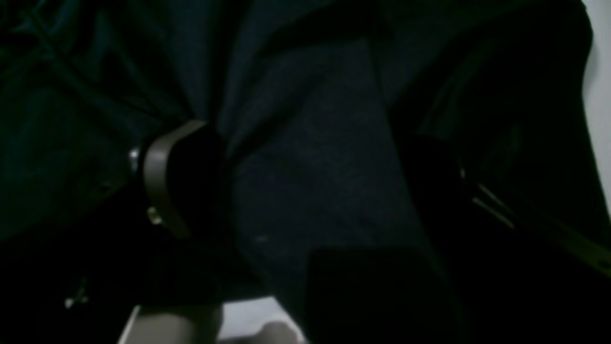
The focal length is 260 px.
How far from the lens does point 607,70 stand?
126 millimetres

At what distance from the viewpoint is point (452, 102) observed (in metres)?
0.109

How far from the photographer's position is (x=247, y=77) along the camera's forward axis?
101 millimetres

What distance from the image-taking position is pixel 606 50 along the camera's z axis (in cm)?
12.9

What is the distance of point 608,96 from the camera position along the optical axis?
125mm
